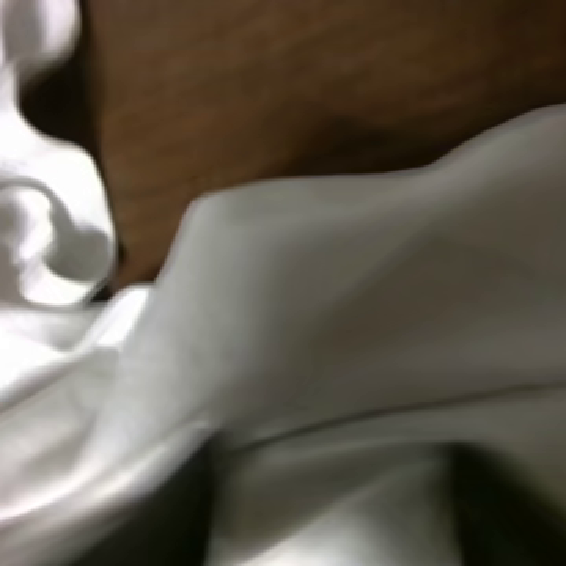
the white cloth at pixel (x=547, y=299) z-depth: 9.6 centimetres
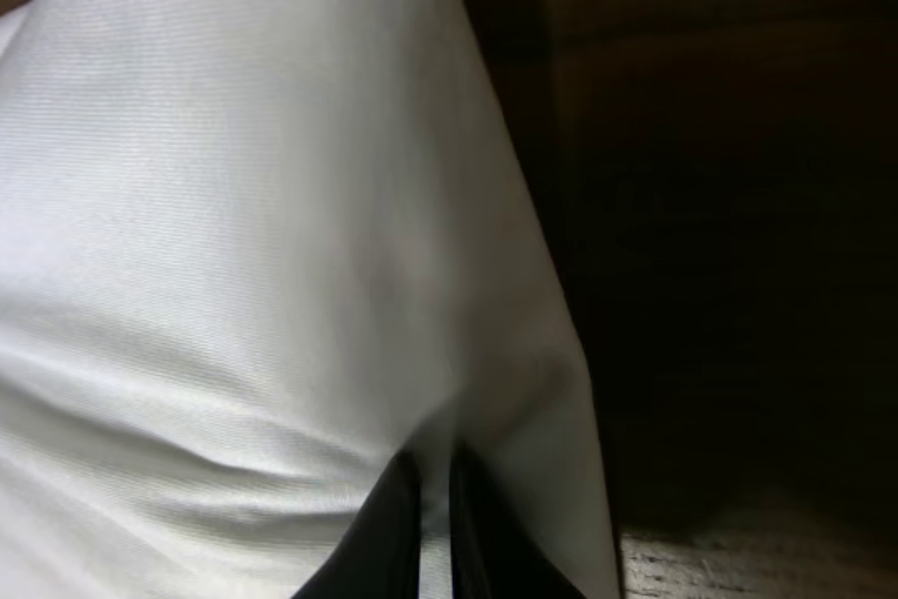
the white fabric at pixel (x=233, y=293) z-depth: 10.0 centimetres
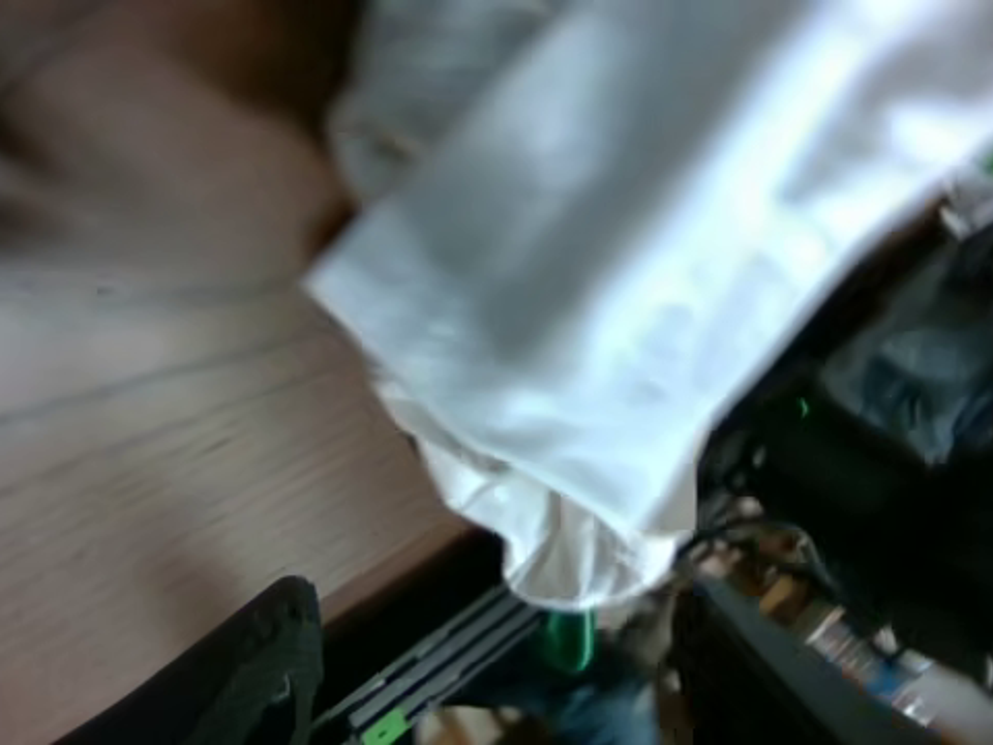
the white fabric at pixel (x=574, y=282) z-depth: 10.9 centimetres
